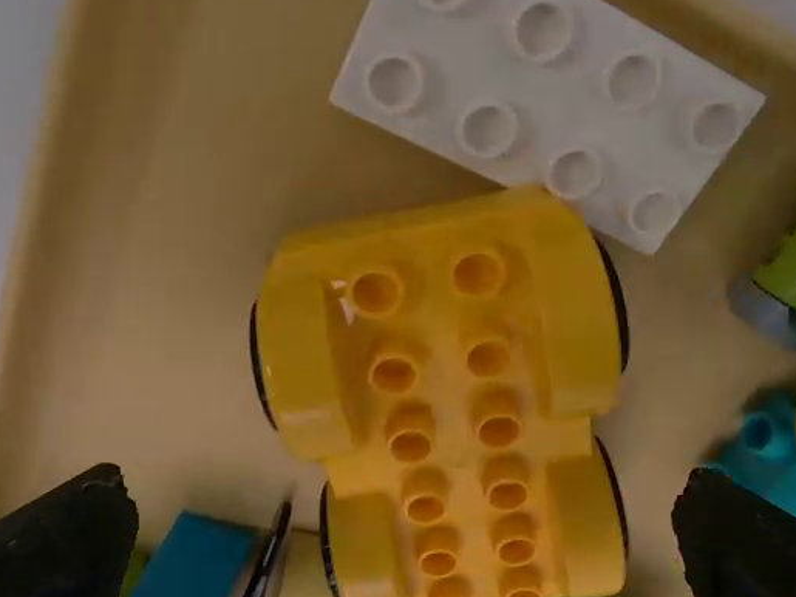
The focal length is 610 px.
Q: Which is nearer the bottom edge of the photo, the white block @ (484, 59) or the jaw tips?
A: The jaw tips.
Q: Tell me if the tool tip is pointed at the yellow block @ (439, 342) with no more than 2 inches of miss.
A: Yes.
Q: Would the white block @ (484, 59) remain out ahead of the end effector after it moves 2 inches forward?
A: No.
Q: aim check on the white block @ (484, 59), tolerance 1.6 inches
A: No.
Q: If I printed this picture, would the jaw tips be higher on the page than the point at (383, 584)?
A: Yes.
